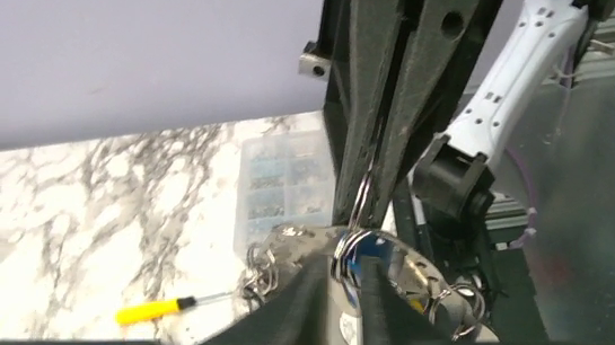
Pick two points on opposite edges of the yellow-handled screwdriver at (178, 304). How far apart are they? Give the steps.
Real size: about 14.0 cm
Opposite edges: (117, 319), (230, 292)
Size in pixels = sqrt((230 - 117)^2 + (319 - 292)^2) = 116 px
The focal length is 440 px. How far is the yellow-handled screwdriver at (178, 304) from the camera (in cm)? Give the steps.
Distance from the camera = focal length * real size / size in pixels = 440 * 14.0 / 116 = 53.1 cm
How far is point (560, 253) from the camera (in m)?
0.565
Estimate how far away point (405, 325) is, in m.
0.087
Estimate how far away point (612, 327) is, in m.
0.504
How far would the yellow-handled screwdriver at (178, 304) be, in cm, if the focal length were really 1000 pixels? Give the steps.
Distance from the camera = focal length * real size / size in pixels = 1000 * 14.0 / 116 = 120.7 cm
